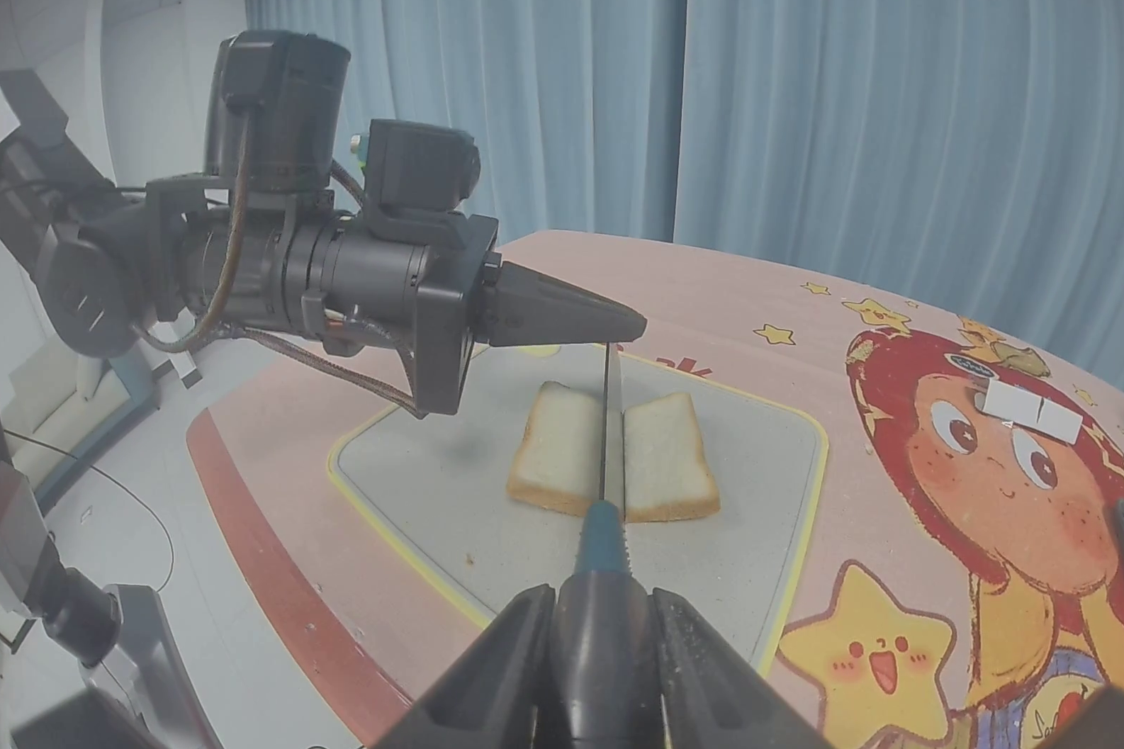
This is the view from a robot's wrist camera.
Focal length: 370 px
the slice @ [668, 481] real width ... 4.0 centimeters.
